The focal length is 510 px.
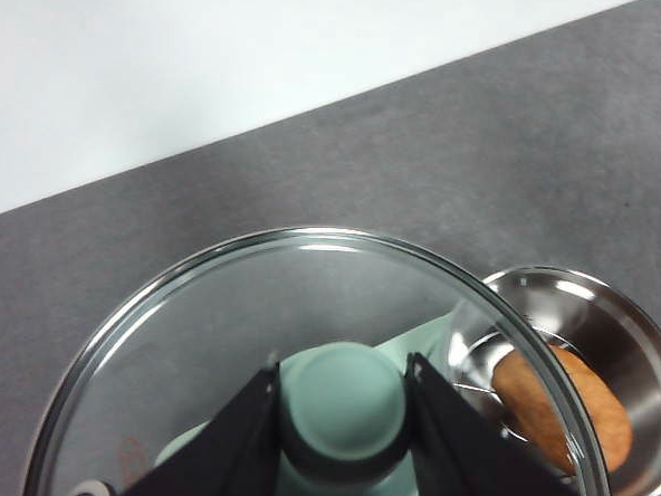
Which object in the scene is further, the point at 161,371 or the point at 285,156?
the point at 285,156

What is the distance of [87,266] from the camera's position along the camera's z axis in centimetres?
50.1

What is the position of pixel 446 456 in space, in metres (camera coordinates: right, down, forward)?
(0.019, 0.035, 0.085)

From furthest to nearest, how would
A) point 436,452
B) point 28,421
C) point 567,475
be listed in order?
1. point 28,421
2. point 567,475
3. point 436,452

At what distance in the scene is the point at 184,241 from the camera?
521 mm

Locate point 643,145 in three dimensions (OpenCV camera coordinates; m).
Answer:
(0.387, -0.126, 0.621)

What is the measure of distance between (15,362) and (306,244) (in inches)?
15.29

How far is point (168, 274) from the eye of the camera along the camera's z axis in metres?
0.167

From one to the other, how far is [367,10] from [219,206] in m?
0.264

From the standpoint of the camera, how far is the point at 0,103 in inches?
17.08

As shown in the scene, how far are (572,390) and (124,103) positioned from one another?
1.538 feet

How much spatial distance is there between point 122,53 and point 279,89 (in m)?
0.177

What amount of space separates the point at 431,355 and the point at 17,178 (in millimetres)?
478

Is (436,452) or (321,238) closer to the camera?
(436,452)

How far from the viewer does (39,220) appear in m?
0.526

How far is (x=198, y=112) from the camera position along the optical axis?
54.6 centimetres

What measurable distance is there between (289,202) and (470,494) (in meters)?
0.491

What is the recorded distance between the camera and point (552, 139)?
62.0 cm

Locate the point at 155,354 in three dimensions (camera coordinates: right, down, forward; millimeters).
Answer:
(-53, 33, 157)

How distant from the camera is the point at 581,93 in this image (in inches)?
26.18

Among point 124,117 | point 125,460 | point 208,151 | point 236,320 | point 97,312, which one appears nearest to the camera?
point 125,460

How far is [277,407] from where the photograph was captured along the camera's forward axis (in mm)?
111
